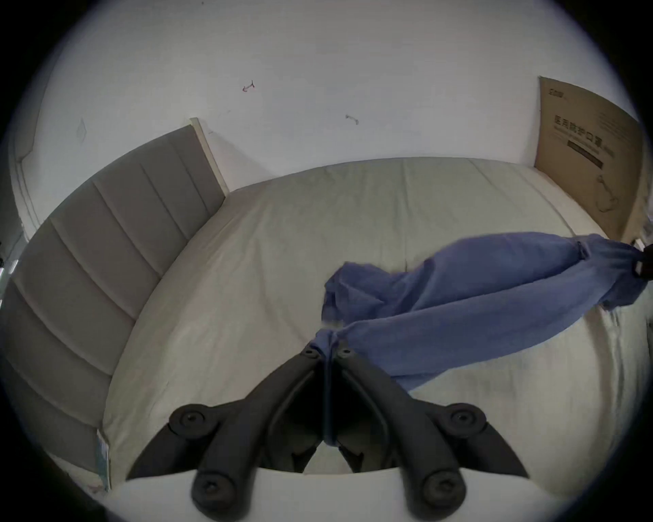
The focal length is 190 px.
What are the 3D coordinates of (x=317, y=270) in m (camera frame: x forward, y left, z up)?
(0.297, 0.015, -0.012)

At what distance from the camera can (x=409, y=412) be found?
48mm

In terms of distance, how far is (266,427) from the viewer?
43mm

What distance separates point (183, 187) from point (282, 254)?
48.7 cm

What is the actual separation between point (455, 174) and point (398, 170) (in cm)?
17.8

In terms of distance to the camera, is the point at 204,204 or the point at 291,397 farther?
the point at 204,204

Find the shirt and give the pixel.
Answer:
(460, 301)

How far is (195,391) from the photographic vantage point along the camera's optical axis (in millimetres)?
182

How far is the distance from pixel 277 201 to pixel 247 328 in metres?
0.386

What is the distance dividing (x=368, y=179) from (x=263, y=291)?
0.408 meters

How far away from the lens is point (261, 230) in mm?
421

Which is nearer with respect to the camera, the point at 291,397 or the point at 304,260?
the point at 291,397

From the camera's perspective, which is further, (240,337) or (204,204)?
(204,204)

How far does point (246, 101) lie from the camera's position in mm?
500

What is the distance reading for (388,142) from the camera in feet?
1.959

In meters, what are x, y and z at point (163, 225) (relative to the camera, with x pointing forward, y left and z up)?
(0.427, 0.476, 0.107)

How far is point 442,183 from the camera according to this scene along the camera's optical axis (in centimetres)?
42.2

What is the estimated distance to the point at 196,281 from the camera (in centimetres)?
34.8
